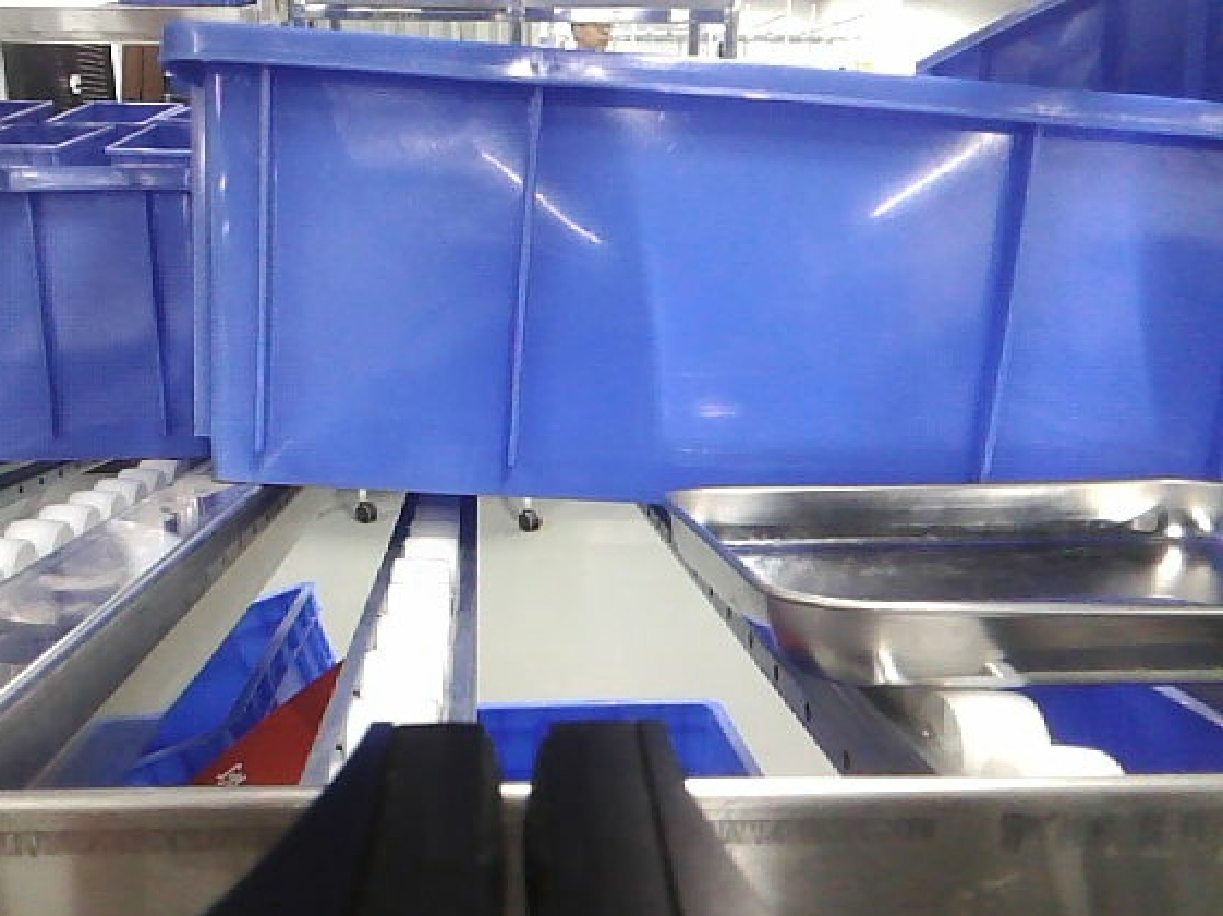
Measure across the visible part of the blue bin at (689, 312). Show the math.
True span ≈ 16.3 cm
Endpoints: (679, 488), (704, 63)
Apparent span = sqrt((704 - 679)^2 + (488 - 63)^2) = 426 px
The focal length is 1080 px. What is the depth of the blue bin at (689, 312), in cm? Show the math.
Depth = focal length * true span / apparent span = 1080 * 16.3 / 426 = 41.3 cm
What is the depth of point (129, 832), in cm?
18.1
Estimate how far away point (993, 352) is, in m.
0.442
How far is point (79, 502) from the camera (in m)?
0.559
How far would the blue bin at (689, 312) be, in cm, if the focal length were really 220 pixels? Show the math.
Depth = focal length * true span / apparent span = 220 * 16.3 / 426 = 8.4 cm
